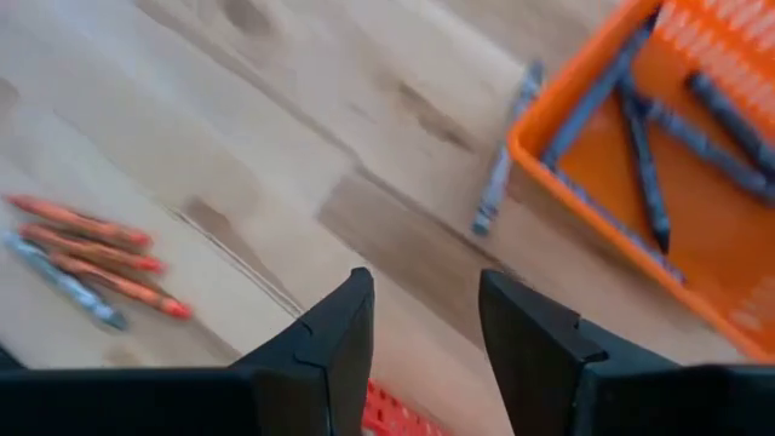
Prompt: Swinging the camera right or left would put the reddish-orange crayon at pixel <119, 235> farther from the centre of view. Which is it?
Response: Right.

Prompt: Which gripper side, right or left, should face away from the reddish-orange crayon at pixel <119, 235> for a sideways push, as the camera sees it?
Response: Right.

